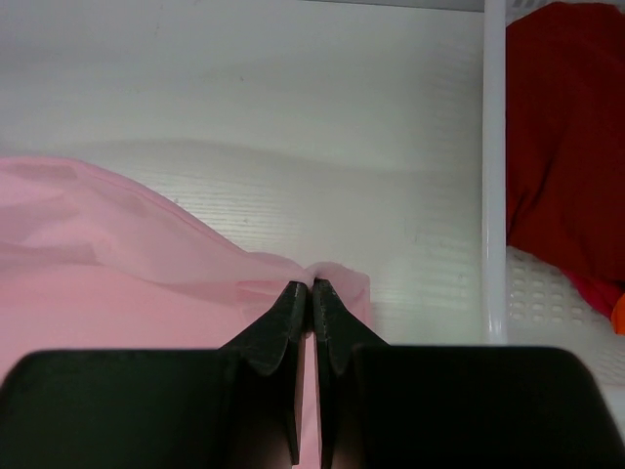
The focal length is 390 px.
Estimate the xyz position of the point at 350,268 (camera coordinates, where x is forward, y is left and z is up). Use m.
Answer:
(0.326, -0.035, -0.030)

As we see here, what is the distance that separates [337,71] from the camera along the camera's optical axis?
1.187ft

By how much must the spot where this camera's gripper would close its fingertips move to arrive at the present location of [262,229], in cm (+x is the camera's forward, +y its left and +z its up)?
(18.5, 4.1, 2.4)

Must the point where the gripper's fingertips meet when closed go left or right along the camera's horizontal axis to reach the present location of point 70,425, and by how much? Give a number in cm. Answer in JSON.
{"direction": "left", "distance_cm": 1.9}

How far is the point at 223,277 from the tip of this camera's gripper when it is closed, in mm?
171

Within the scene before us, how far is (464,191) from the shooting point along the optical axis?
337 millimetres

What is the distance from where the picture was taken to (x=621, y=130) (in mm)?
253

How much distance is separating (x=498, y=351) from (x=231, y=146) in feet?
1.116

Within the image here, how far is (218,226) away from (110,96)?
167mm

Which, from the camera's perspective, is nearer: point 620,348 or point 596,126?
point 596,126

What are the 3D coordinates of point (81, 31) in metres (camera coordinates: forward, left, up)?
(0.376, 0.225, 0.199)

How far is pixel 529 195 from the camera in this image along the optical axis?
0.274 m

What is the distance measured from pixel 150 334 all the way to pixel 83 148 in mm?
185

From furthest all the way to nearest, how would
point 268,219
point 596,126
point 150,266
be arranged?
point 268,219
point 150,266
point 596,126

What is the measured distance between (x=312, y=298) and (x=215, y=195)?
240 mm

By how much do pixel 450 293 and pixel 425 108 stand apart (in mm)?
168

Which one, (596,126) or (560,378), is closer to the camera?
(560,378)

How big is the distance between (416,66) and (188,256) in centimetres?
26.9

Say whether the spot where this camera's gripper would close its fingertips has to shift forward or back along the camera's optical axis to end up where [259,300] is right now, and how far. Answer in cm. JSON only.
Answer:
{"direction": "forward", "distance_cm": 15.3}

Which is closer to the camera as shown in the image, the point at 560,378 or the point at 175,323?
the point at 560,378

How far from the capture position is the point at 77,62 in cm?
36.9

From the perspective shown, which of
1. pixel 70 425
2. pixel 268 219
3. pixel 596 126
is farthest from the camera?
pixel 268 219

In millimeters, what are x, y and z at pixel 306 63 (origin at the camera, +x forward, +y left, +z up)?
(364, 3, 160)

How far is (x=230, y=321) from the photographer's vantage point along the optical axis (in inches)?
12.00

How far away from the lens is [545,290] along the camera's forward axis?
313 millimetres

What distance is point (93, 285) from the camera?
0.312 m

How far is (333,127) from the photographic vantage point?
1.152ft
